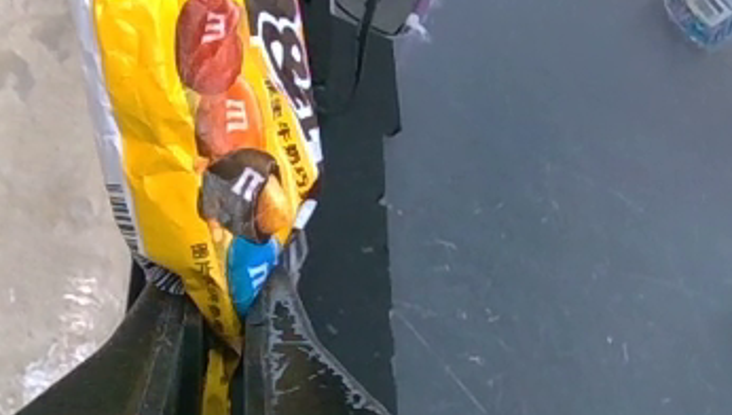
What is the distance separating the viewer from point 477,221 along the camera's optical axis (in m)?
0.461

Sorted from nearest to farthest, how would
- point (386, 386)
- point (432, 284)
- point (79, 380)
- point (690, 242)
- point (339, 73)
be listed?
point (79, 380)
point (386, 386)
point (432, 284)
point (339, 73)
point (690, 242)

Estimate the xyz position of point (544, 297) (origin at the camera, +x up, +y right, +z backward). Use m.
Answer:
(-0.043, 0.086, -0.464)

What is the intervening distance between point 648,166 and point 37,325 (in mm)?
396

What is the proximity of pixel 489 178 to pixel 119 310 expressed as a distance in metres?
0.221

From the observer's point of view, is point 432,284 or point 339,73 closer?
point 432,284

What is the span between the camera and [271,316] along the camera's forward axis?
0.376ft

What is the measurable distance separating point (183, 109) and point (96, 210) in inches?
9.78

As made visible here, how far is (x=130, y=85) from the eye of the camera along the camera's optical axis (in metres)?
0.110

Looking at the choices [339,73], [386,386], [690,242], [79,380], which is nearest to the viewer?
[79,380]

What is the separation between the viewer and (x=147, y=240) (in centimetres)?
11.6

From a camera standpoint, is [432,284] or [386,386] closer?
[386,386]

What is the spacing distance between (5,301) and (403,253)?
18.1 cm

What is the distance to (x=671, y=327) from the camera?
0.512 metres

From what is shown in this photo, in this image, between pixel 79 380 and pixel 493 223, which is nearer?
pixel 79 380

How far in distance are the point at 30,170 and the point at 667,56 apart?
477 millimetres

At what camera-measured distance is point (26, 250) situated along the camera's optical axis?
1.052ft

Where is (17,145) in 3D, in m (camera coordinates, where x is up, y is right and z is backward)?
(0.024, -0.134, -0.337)

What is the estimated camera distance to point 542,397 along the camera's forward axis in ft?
1.412

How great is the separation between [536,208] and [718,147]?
21.0 cm

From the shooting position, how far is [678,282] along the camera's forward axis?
1.759 ft

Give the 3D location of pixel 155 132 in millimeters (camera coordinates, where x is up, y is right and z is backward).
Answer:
(9, -26, -111)

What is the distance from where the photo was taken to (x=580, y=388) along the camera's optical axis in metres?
0.449
